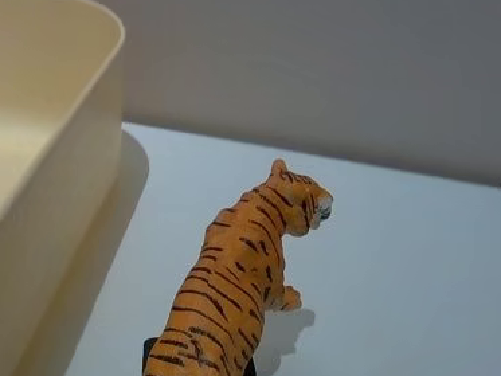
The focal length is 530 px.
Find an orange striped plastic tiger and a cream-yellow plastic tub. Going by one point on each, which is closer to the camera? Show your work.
Orange striped plastic tiger: at (233, 302), depth ≈ 15.1 cm
Cream-yellow plastic tub: at (74, 167), depth ≈ 19.5 cm
Depths: 15.1 < 19.5
Closer to the camera: orange striped plastic tiger
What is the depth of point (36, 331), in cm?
21.4
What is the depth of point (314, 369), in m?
0.209
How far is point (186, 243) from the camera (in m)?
0.253
